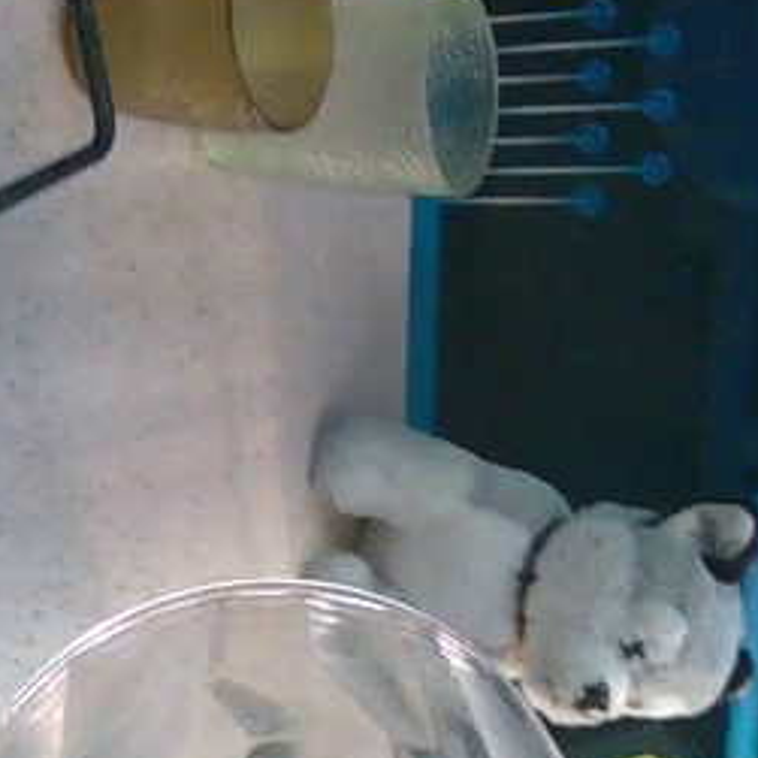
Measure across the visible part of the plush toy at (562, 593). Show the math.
Actual span ≈ 20.4 cm
Edges: (357, 544), (742, 636)
Apparent span = √((742 − 357)² + (636 − 544)²) = 396 px
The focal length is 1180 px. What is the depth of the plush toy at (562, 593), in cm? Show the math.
Depth = focal length × actual span ÷ apparent span = 1180 × 20.4 ÷ 396 = 60.8 cm
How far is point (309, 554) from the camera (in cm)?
63.5
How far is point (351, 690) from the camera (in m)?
0.106
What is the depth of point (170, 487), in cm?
51.2
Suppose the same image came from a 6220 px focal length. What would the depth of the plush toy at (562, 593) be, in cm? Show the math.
Depth = focal length × actual span ÷ apparent span = 6220 × 20.4 ÷ 396 = 320.4 cm
